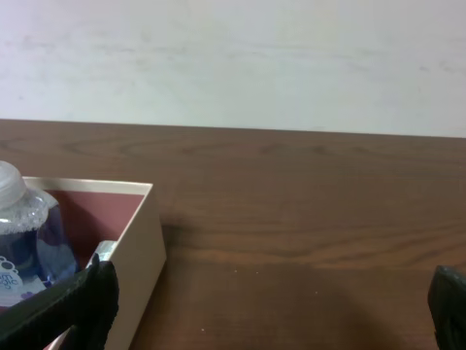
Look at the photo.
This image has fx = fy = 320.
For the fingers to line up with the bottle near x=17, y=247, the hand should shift 7.1 inches left.
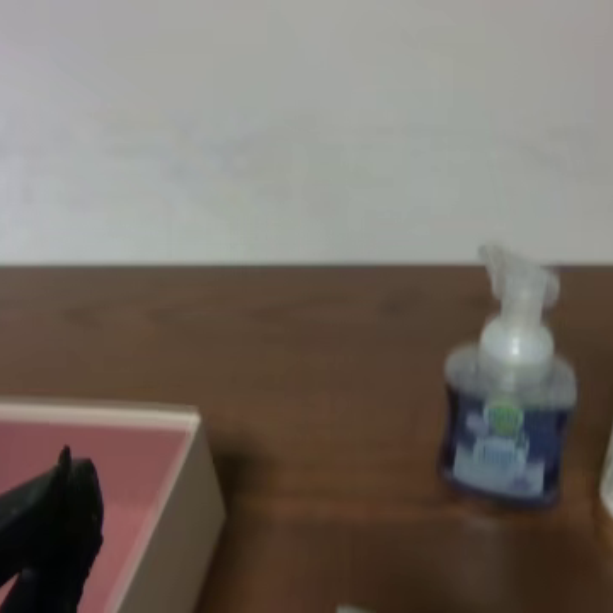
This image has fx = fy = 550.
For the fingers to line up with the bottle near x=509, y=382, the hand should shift 3.0 inches right.
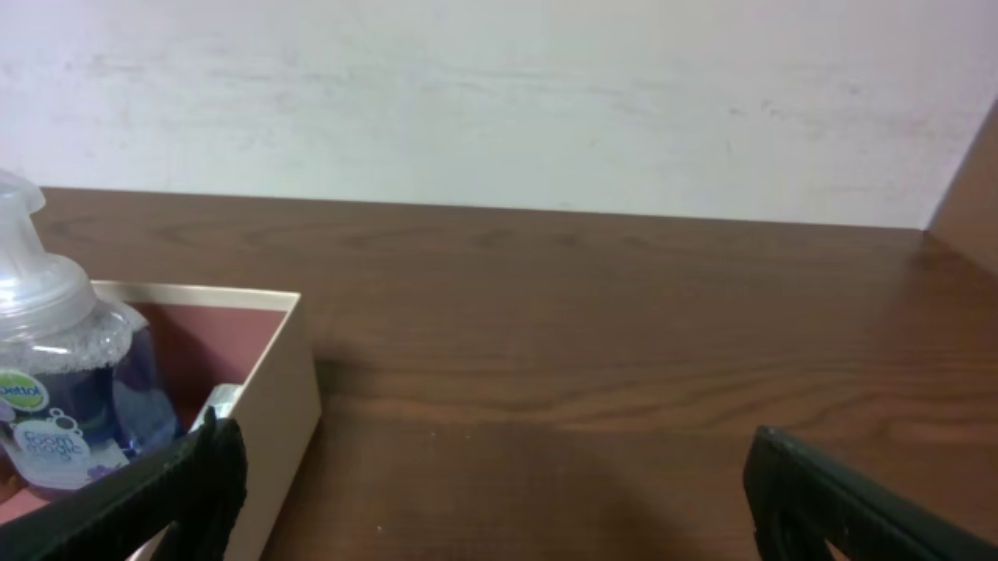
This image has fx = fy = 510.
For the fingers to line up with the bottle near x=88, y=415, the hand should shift 7.2 inches left.
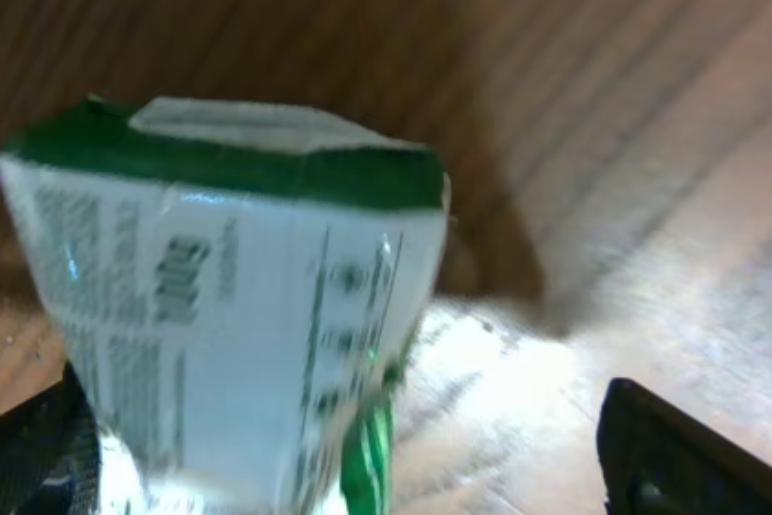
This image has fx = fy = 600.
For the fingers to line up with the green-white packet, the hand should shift 0.5 inches left.
